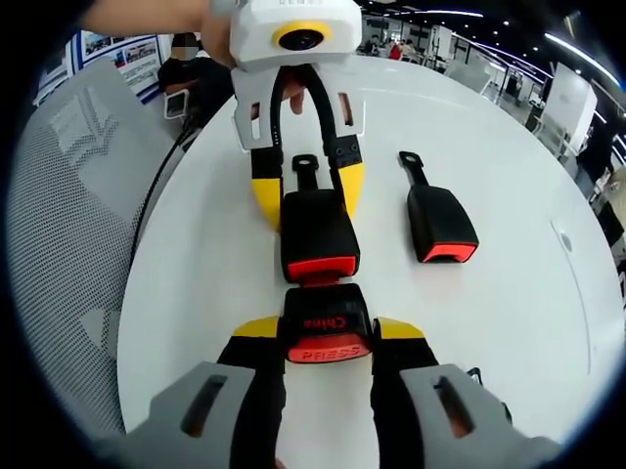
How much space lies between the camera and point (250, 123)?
0.12 meters

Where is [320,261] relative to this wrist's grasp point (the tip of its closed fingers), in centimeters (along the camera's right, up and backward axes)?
(-0.3, 4.5, -0.1)

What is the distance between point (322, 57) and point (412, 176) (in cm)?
16.6

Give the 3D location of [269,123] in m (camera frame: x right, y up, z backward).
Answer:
(-0.034, 0.076, -0.126)

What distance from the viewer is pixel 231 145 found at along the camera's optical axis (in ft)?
0.88

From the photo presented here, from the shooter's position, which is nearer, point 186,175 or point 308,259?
point 308,259

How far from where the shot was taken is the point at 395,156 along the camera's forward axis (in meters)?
0.25

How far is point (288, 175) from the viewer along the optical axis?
22.0 cm

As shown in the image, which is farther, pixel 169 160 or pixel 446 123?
pixel 446 123

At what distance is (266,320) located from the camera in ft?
0.33

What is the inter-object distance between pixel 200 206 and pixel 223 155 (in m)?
0.10

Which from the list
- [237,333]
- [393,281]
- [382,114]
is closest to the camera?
[237,333]

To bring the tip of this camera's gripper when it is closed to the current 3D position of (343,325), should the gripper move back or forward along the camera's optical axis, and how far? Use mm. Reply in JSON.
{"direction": "back", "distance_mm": 21}

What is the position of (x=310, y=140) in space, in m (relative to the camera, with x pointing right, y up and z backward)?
(-0.012, 0.129, -0.266)

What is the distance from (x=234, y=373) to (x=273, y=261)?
0.11 m

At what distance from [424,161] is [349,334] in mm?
244

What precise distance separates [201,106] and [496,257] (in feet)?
5.77

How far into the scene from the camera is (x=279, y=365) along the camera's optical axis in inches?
3.01

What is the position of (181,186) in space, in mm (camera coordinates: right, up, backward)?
(-175, 61, -216)

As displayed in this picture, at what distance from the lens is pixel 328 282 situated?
0.13 m

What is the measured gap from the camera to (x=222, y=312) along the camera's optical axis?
5.20 inches

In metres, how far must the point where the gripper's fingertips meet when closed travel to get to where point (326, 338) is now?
0.03

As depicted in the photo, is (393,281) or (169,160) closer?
(393,281)

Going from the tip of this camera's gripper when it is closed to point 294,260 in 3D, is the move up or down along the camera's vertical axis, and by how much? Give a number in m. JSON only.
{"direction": "up", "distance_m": 0.046}

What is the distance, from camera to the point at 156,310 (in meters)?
0.13

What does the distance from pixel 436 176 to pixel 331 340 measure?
232 mm

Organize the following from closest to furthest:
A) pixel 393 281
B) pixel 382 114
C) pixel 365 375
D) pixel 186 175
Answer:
pixel 365 375 → pixel 393 281 → pixel 186 175 → pixel 382 114
